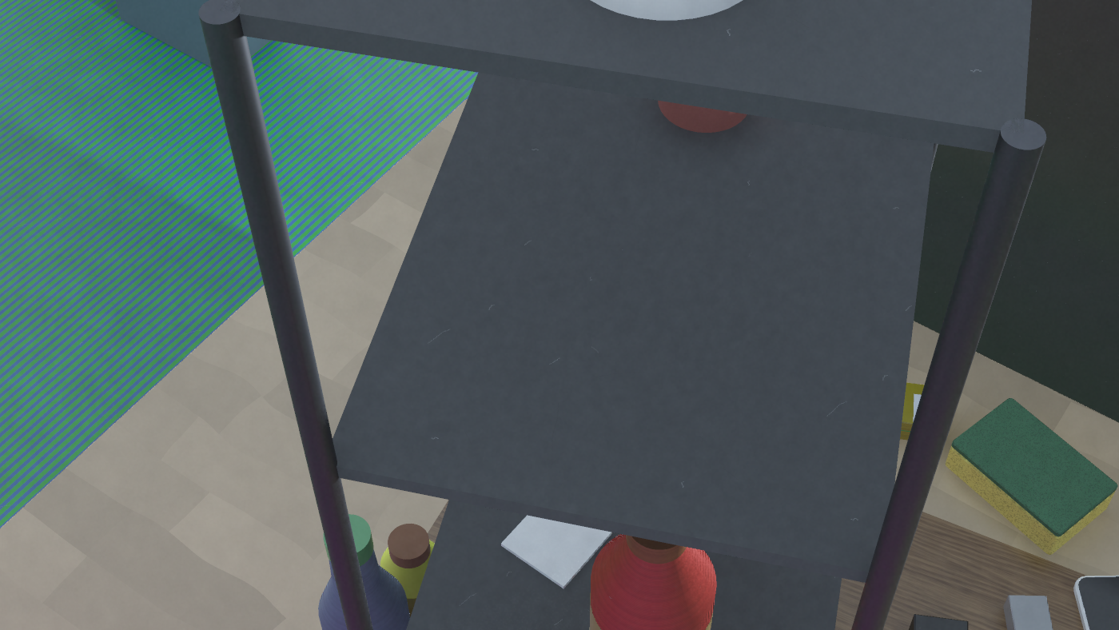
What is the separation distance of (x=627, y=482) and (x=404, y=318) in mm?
136

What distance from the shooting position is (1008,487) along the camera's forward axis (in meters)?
1.214

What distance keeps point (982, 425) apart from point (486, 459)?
69.8 cm

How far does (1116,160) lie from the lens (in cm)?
129.3

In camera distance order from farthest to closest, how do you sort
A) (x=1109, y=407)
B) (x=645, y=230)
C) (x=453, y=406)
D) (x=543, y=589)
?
1. (x=1109, y=407)
2. (x=543, y=589)
3. (x=645, y=230)
4. (x=453, y=406)

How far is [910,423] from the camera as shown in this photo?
1.266m

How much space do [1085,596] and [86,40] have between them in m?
2.000

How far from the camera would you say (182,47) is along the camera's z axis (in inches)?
101.53

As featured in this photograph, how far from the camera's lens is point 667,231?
749mm

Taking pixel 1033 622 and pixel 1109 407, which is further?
pixel 1109 407

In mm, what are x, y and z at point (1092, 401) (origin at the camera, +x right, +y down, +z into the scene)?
(522, 85, 1501)

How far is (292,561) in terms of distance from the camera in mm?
1215

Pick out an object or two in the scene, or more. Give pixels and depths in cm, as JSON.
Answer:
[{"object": "sponge", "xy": [1030, 475], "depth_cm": 122.1}]

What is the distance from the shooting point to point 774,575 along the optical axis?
0.911m

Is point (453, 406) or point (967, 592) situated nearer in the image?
point (453, 406)

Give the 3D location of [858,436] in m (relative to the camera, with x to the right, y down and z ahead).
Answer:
(0.131, 0.053, 0.672)

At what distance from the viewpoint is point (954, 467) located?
125.6 cm

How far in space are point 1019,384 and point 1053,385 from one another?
0.721ft
